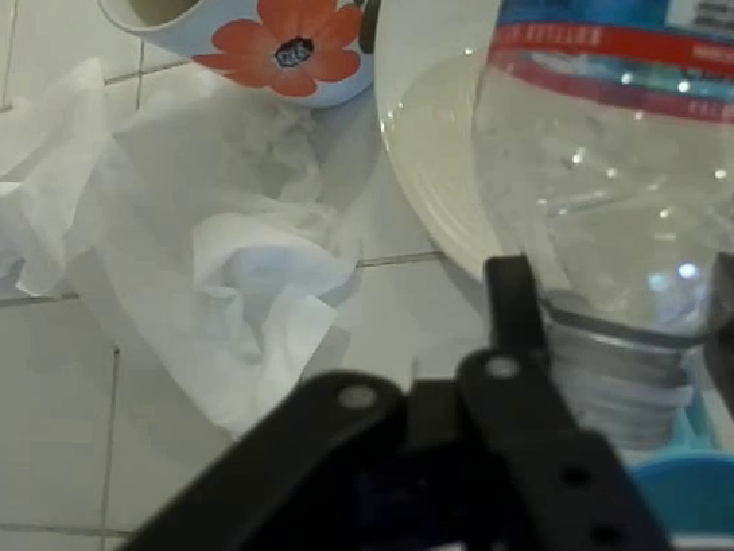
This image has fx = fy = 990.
Along the camera's viewing axis, the white mug at (305, 6) is 36.0 cm out.
Between the spot at (711, 287) and the spot at (331, 34), the one that comes first in depth is the spot at (711, 287).
In camera coordinates, the spot at (376, 268) has a depth of 39.7 cm.
The spot at (205, 442) sits 43.9 cm from the camera.
Relative to the camera, the spot at (154, 263) sits at a depth of 41.5 cm.
The distance of the white mug at (305, 6) from the spot at (376, 268) is about 10.7 cm.
The distance from the camera to the spot at (453, 113) exceeds that to the spot at (222, 534) by 27.1 cm.
